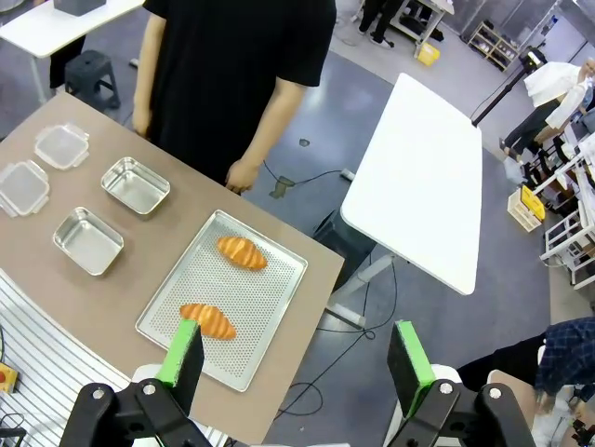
- viewer distance to the croissants at (243, 252) (cm): 86.7
- sensor-to-point at (182, 90) distance (cm): 85.9
- the point at (22, 218) camera distance (cm): 72.9
